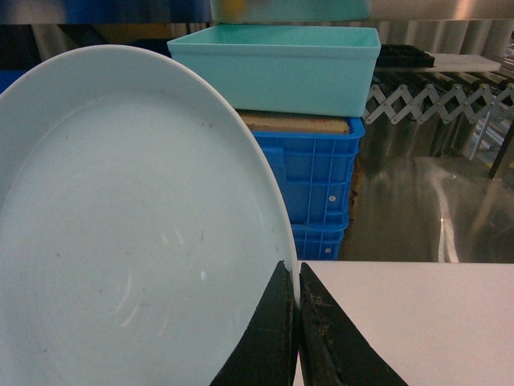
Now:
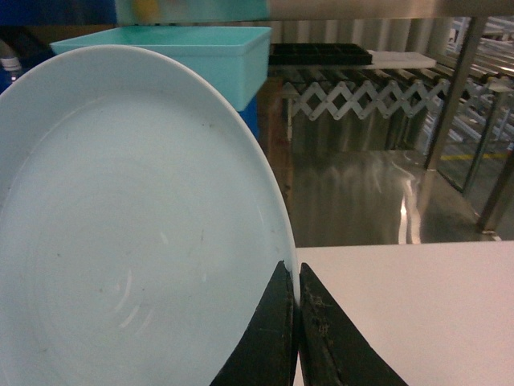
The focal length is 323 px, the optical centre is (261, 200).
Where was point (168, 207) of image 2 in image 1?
moved
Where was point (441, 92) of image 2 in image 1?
[508, 97]
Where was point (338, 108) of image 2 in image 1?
[396, 111]
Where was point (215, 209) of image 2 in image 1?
moved
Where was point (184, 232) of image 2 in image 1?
moved
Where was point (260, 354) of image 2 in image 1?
on the gripper
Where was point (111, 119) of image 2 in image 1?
moved
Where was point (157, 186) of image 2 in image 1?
moved
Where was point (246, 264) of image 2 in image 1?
moved
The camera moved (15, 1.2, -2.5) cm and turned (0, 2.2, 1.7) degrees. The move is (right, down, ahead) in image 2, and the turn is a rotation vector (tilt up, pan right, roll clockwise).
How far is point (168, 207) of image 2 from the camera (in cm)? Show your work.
Same point in image 1: it moved, so can't triangulate
Depth by eye ≈ 12.4 cm
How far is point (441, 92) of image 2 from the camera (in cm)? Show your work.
Same point in image 1: (508, 97)
Lens distortion: small
Without the rotation = (508, 97) rotated by (0, -2.2, -1.7) degrees = (486, 93)
Parallax in x = 486 − 441 = 45 px
Pixels from centre = 486 − 261 = 225 px
Depth = (focal length × move right − pixels from centre × move ahead) / parallax = (323 × 15 − 225 × (-2.5)) / 45 = (4845 − (-562.5)) / 45 = 5407.5 / 45 = 120.2 cm
